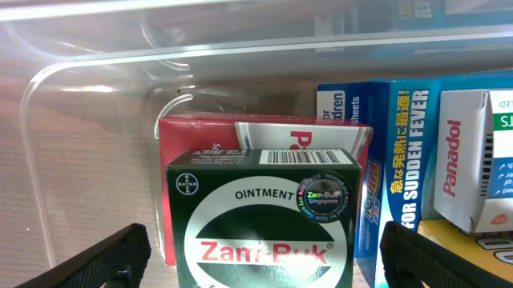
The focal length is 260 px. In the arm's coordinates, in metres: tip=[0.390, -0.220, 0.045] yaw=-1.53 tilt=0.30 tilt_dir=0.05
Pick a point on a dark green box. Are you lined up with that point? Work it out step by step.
Dark green box: pixel (264, 201)
Where the gripper would land: (255, 236)
Gap right in the picture ≈ 0.003 m
Gap up in the picture ≈ 0.017 m
Picture right, in the arm's axes = (cos(yaw), sin(yaw)) = (cos(-1.53), sin(-1.53)) = (0.041, -0.999)
Picture up, in the arm's axes = (-sin(yaw), cos(yaw)) = (0.999, 0.041)
Move = gap right × picture right + gap up × picture up = 0.003 × (0.041, -0.999) + 0.017 × (0.999, 0.041) = (0.017, -0.002) m
Target = tip + move = (0.390, -0.220) + (0.017, -0.002) = (0.407, -0.222) m
Distance to move = √(0.017² + (-0.002)²) = 0.017 m
Lined up (within 0.02 m)? 0.017 < 0.02, so yes
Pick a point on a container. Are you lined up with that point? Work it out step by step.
Container: pixel (115, 63)
Where the gripper would land: (255, 236)
Gap right in the picture ≈ -0.077 m
Gap up in the picture ≈ 0.068 m
Picture right, in the arm's axes = (cos(yaw), sin(yaw)) = (cos(-1.53), sin(-1.53)) = (0.041, -0.999)
Picture up, in the arm's axes = (-sin(yaw), cos(yaw)) = (0.999, 0.041)
Move = gap right × picture right + gap up × picture up = -0.077 × (0.041, -0.999) + 0.068 × (0.999, 0.041) = (0.065, 0.080) m
Target = tip + move = (0.390, -0.220) + (0.065, 0.080) = (0.455, -0.140) m
Distance to move = √(0.065² + 0.080²) = 0.103 m
Lined up (within 0.02 m)? 0.103 ≥ 0.02, so no
